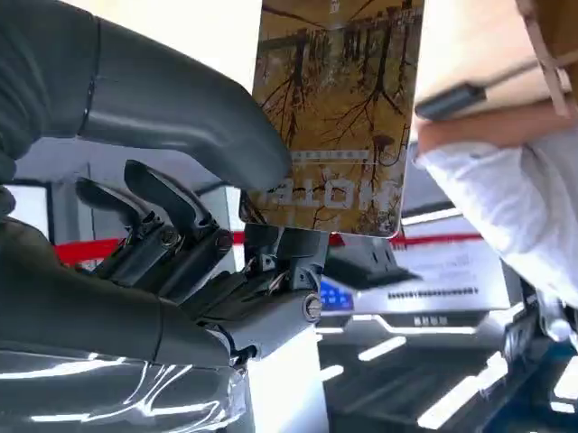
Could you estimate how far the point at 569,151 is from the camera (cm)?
57.3 cm
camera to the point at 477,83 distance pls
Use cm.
46.9 cm
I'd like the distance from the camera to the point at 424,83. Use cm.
44.8 cm
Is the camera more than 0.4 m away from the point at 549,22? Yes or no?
No
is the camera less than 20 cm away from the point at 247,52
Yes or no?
No
